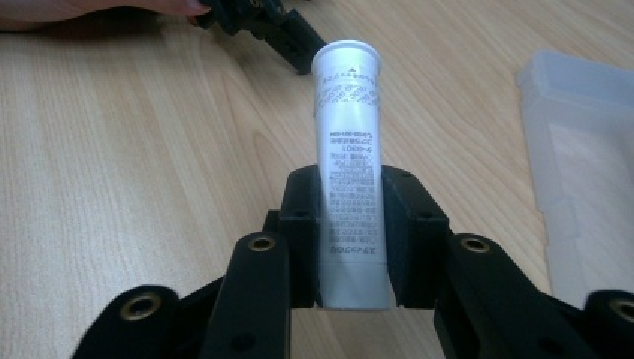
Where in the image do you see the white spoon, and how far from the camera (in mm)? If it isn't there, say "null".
null
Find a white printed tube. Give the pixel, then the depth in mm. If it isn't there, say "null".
(347,150), 101 millimeters
